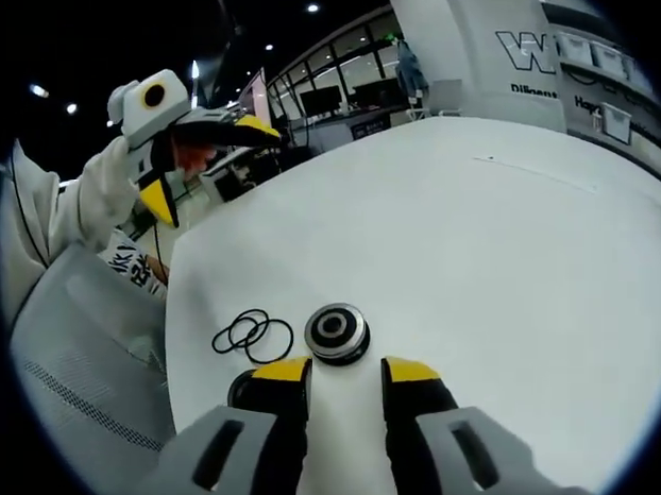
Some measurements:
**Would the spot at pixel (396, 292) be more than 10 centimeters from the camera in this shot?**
Yes

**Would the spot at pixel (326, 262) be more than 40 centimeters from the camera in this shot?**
No

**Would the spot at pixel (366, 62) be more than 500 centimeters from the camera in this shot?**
No

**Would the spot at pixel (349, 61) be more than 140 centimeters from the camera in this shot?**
Yes

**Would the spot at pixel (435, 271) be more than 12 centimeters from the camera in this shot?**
Yes

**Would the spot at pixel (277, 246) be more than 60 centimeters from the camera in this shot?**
No

